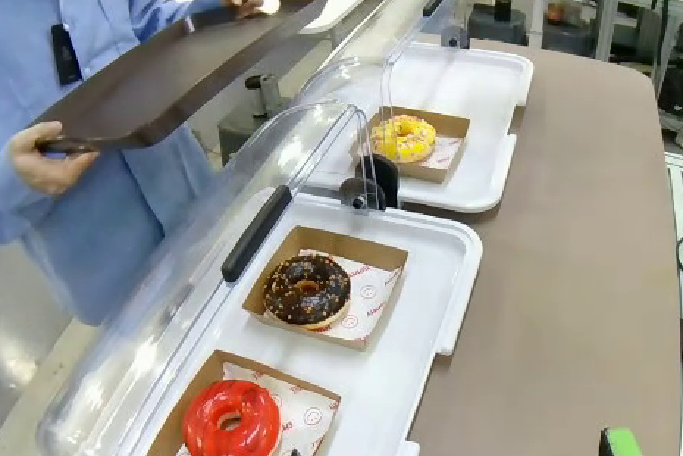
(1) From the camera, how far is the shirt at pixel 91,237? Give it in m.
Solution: about 0.599 meters
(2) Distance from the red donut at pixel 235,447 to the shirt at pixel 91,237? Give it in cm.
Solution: about 37.0 centimeters
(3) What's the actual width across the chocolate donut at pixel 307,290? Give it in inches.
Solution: about 3.5 inches
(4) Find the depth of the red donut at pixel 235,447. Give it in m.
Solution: about 0.430 meters
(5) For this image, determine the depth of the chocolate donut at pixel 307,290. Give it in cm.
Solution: about 54.3 centimeters
